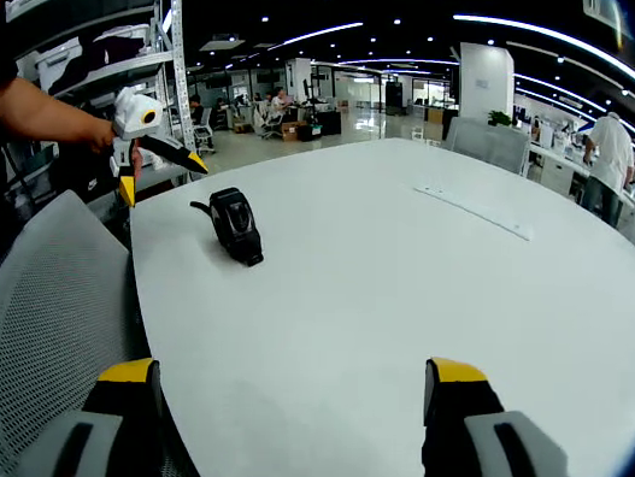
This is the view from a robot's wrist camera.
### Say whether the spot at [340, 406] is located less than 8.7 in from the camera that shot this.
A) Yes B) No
A

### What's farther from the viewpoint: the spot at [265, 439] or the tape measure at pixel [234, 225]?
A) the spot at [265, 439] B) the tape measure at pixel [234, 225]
B

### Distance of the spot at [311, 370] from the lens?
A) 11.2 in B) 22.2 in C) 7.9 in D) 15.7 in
C

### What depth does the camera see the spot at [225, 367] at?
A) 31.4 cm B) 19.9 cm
B

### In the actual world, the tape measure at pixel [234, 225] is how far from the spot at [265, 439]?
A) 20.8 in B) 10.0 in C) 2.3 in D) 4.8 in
B

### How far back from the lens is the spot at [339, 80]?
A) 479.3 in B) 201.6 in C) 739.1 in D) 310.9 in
B

